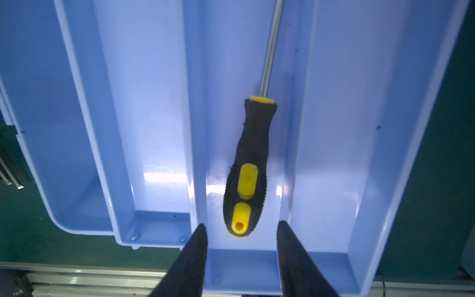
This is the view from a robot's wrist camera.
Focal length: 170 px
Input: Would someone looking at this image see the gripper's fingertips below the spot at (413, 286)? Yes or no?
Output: No.
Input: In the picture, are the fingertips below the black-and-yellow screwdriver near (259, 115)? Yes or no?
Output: Yes.
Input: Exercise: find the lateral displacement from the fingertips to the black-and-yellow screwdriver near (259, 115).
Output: It comes to 1.4 centimeters right.
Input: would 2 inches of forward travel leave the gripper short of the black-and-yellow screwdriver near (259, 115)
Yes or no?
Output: no
